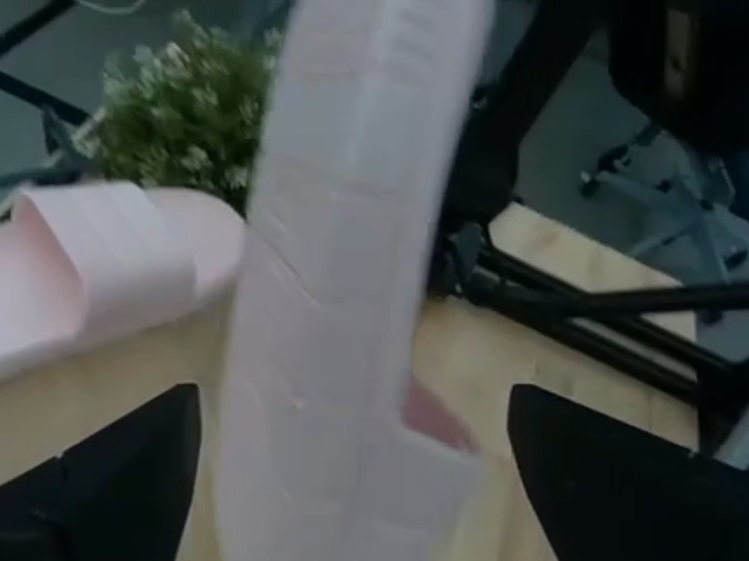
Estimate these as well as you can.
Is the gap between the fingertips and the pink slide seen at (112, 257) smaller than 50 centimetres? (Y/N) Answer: Y
